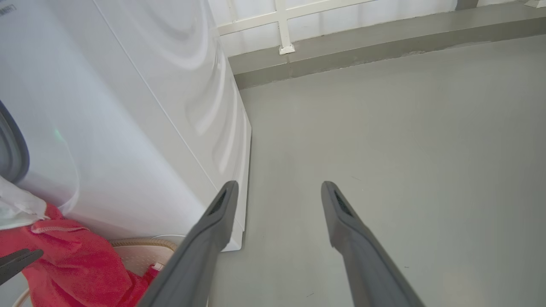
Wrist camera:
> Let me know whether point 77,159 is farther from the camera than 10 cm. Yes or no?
Yes.
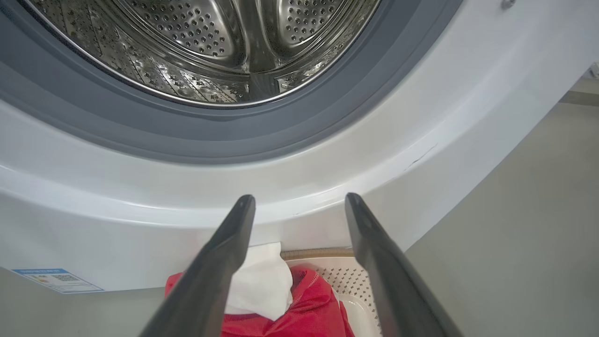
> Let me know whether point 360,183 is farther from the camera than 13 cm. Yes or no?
Yes.
